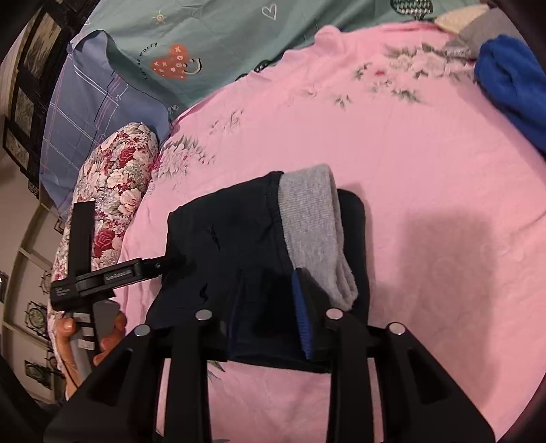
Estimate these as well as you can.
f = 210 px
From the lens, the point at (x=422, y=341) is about 97 mm away.
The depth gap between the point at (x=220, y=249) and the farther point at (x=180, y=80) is 362 mm.
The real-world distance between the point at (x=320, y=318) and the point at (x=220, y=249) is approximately 122 mm.
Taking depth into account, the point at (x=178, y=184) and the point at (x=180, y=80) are 419 mm apart.
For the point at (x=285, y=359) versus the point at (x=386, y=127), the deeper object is the point at (x=386, y=127).
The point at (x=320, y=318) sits 77 mm from the camera.
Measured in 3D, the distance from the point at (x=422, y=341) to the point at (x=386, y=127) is 233 mm.
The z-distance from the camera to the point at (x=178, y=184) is 436 mm.
